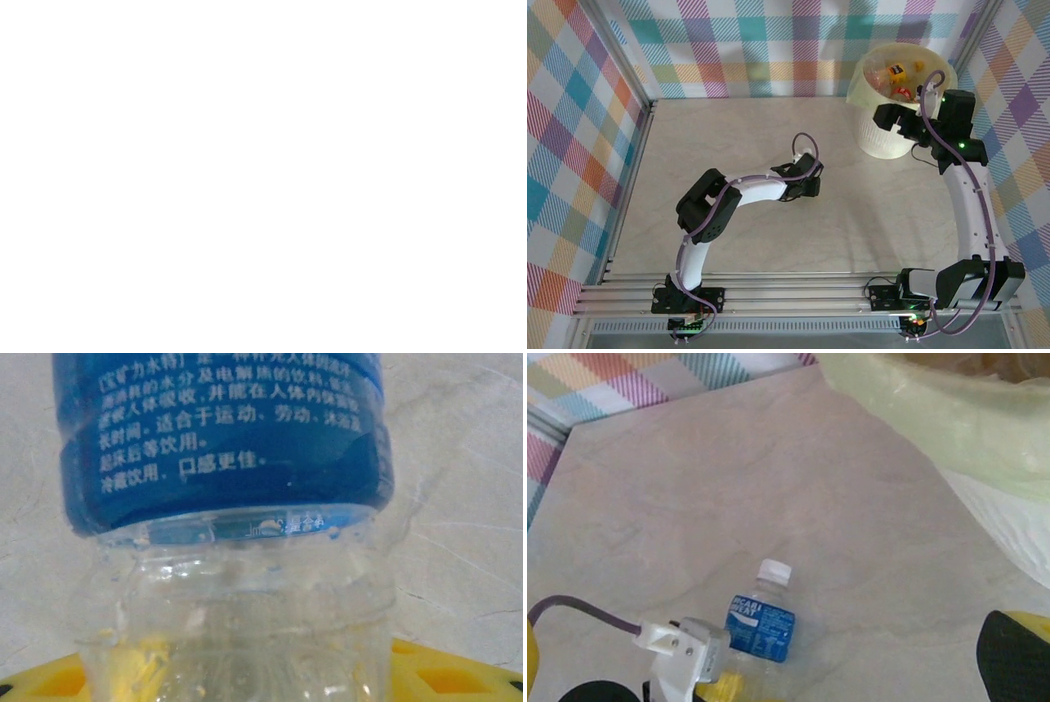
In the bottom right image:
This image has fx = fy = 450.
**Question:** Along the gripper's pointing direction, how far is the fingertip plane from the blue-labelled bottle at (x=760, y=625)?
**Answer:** Approx. 232 mm

